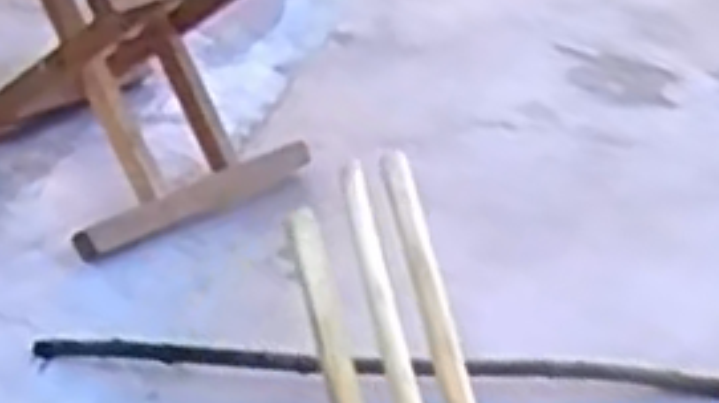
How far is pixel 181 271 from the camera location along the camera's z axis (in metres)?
1.328

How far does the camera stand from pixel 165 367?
1.248 metres

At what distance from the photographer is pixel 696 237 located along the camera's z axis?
1.530 metres

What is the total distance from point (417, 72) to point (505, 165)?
202mm

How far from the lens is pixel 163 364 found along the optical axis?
1250 millimetres

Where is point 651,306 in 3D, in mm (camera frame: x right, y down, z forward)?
(270, 97, 1417)

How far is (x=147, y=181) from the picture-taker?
140.0 centimetres

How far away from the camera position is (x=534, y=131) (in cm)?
168.3

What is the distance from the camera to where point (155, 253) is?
1350 millimetres

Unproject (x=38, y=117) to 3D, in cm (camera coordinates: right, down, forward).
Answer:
(-32.2, -8.4, 151.4)

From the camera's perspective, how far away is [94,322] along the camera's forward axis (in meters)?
1.272

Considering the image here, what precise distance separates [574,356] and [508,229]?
0.671 ft

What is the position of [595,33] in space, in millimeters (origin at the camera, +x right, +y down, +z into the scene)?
(292, -209, 1899)

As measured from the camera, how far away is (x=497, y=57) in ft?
5.927

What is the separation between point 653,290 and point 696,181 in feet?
0.768

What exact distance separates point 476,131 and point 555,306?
32.8 cm

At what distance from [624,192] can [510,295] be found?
25.8 cm

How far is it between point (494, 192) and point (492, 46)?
318 millimetres

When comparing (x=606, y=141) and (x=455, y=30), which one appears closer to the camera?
(x=606, y=141)
